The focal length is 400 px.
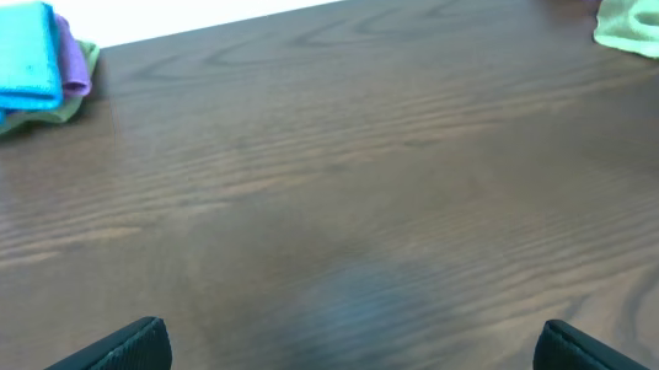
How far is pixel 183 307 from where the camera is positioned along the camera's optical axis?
0.910 feet

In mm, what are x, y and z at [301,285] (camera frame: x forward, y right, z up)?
(283, -19, -72)

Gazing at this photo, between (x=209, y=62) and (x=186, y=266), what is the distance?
303 millimetres

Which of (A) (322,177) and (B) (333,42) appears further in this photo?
(B) (333,42)

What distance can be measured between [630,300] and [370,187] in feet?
0.67

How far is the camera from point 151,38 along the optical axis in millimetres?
567

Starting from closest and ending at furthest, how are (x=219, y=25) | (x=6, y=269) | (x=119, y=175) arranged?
1. (x=6, y=269)
2. (x=119, y=175)
3. (x=219, y=25)

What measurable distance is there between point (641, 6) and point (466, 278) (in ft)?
1.38

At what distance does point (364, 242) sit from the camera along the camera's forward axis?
0.30 m

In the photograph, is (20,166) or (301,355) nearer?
(301,355)

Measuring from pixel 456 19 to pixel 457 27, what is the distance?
2.6cm

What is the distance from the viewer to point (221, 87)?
0.47 metres

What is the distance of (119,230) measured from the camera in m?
0.33

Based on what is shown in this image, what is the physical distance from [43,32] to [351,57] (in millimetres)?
325

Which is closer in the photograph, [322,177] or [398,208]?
[398,208]

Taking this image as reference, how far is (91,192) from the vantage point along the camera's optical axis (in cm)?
36.3

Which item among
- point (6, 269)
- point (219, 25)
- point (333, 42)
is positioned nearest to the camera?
point (6, 269)

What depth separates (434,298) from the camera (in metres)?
0.27

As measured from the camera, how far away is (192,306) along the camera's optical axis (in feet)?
0.91

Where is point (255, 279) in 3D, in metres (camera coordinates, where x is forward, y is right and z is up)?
(0.290, -0.053, -0.069)

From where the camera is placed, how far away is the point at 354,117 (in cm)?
41.3

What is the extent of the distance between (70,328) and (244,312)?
0.12 m

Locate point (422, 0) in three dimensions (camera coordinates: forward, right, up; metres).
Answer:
(0.601, 0.140, 0.277)
